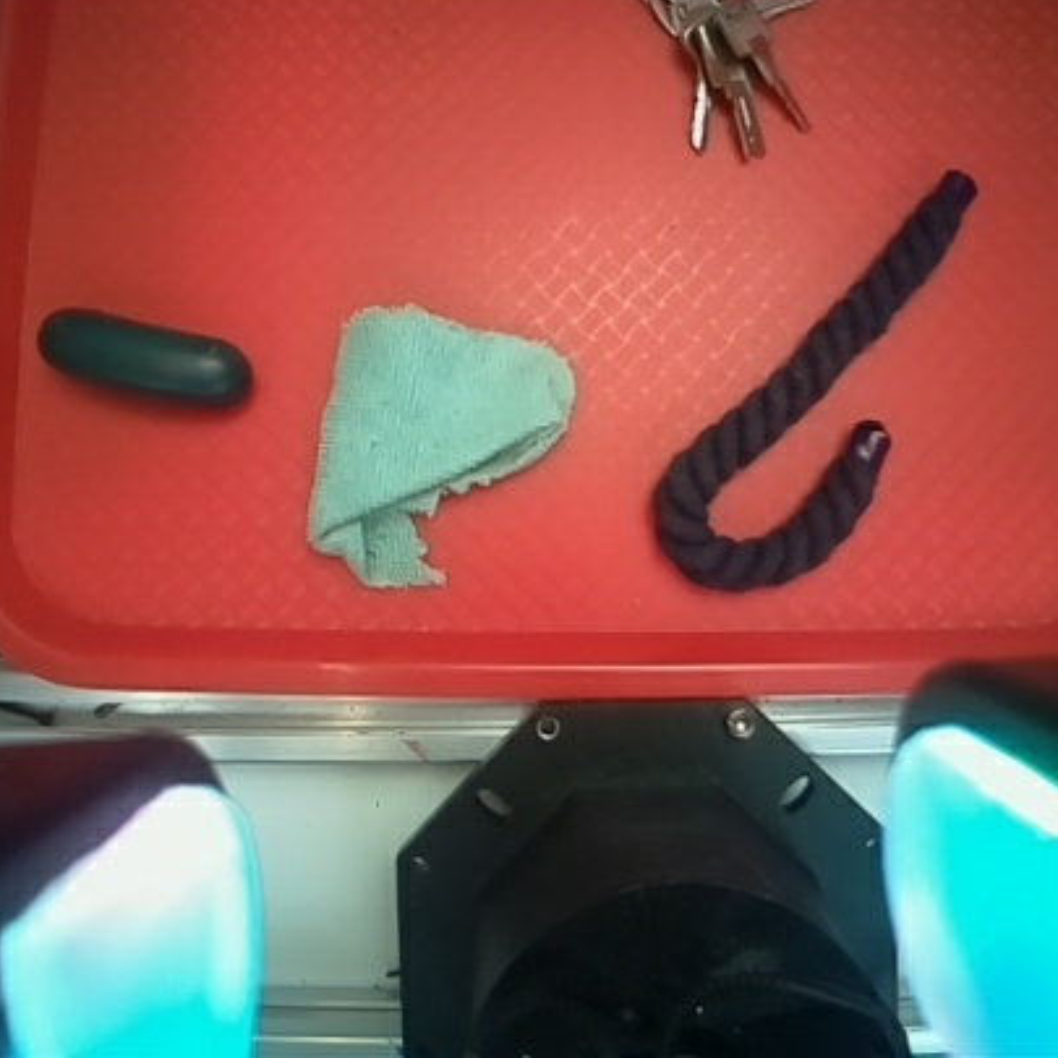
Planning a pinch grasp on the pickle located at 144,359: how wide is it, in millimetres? About 22 millimetres across.
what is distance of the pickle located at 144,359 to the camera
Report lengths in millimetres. 274 millimetres.
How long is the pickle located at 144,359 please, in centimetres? 7.3 centimetres.
